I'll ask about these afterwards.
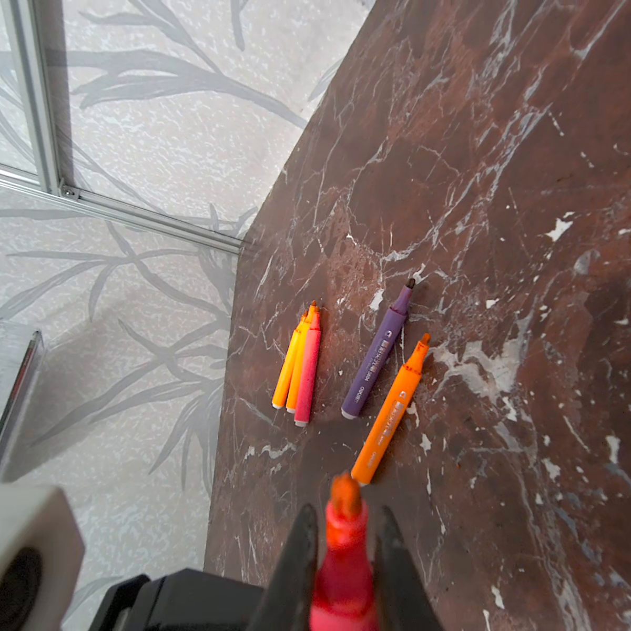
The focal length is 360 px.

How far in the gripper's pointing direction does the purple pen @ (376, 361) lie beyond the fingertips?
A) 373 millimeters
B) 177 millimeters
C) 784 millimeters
B) 177 millimeters
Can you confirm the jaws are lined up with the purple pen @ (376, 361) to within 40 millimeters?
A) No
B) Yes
A) No
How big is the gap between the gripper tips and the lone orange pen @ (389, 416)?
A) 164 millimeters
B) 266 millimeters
A) 164 millimeters
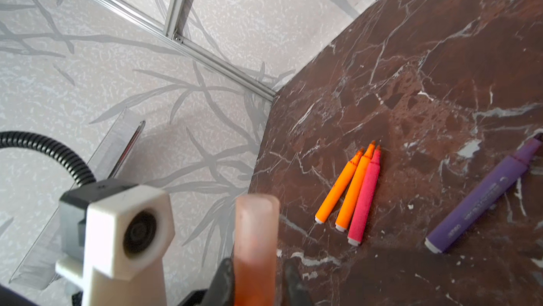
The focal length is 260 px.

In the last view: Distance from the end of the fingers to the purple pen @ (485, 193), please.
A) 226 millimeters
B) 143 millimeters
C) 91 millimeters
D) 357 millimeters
A) 226 millimeters
